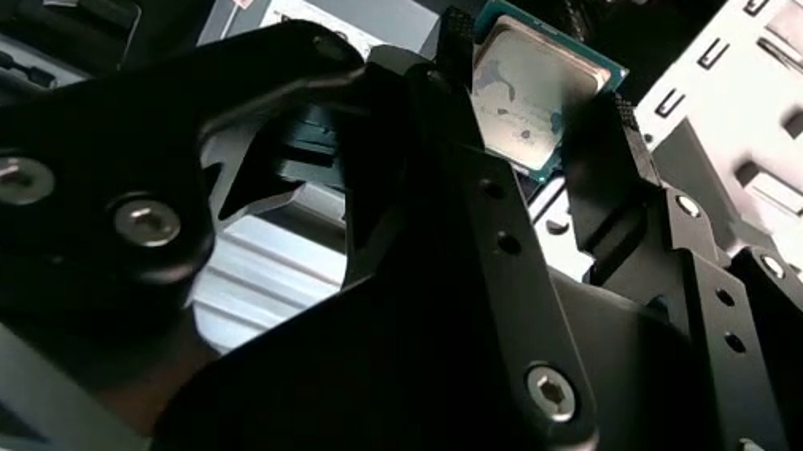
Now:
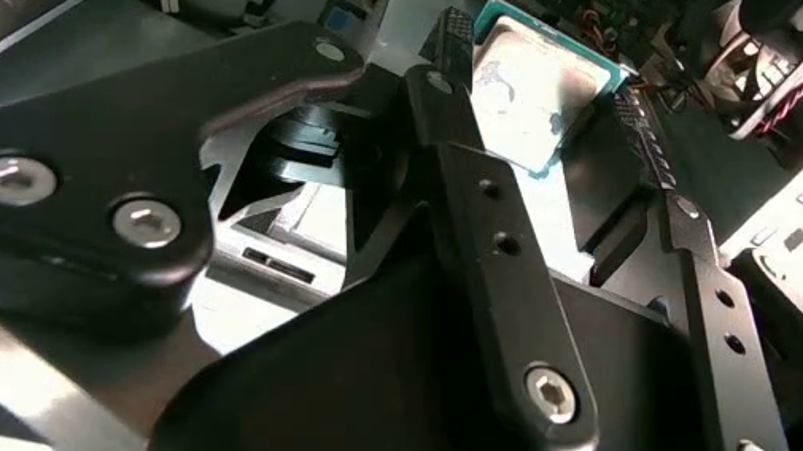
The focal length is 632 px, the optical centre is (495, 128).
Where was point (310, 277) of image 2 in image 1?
hidden
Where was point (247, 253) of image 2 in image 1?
hidden
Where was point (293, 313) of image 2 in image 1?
hidden
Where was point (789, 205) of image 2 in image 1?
[692, 70]
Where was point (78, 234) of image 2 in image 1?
on the gripper
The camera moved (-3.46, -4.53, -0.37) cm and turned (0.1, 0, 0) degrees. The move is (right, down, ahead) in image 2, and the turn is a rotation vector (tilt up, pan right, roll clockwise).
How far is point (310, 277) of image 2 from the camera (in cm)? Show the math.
In image 1: hidden, so can't triangulate
Estimated depth: about 23.4 cm
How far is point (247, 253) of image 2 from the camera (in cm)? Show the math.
In image 1: hidden, so can't triangulate
Estimated depth: about 22.5 cm
